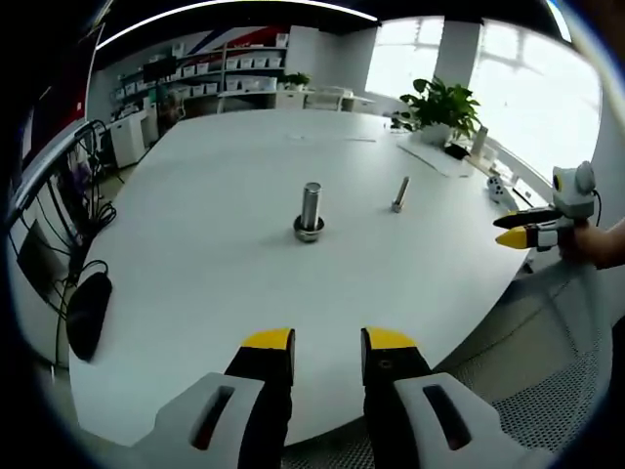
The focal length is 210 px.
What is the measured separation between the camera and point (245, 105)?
146.38 inches

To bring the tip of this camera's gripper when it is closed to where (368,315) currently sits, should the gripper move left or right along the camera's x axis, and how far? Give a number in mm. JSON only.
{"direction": "right", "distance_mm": 45}

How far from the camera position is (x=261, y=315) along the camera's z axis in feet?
0.562

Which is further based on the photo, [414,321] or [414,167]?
[414,167]

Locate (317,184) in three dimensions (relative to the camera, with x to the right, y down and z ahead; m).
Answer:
(-0.006, -0.057, 0.215)

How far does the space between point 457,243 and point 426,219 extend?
6.9 centimetres

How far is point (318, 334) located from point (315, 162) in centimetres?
35.2

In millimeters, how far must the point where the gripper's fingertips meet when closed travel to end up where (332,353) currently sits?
56

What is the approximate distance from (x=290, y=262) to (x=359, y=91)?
4.913 metres

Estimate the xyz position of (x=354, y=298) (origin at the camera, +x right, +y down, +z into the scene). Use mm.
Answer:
(31, 60, 198)

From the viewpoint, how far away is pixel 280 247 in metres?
0.234

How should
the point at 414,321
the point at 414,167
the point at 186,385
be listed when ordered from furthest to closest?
the point at 414,167, the point at 414,321, the point at 186,385

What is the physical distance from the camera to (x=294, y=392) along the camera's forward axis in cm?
12.6

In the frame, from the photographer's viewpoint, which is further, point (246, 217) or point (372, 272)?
point (246, 217)

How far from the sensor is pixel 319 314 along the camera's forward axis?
0.594ft

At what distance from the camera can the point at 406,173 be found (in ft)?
1.505

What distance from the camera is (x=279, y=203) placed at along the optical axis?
296 millimetres

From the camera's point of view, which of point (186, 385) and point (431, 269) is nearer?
point (186, 385)

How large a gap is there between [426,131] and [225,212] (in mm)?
927

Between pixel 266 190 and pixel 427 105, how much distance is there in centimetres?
89.0

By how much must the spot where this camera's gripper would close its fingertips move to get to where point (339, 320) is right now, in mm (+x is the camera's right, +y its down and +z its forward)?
(17, 25, 53)

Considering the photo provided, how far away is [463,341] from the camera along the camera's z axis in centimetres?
16.5

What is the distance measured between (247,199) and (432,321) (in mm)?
293

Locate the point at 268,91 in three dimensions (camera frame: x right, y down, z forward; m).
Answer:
(-0.789, -2.060, 2.312)

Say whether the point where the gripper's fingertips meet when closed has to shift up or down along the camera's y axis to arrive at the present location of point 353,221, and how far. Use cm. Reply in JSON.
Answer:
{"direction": "up", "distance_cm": 7.3}

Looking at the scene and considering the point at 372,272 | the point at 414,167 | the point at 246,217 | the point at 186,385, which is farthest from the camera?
the point at 414,167

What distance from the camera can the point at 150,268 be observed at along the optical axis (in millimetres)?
179
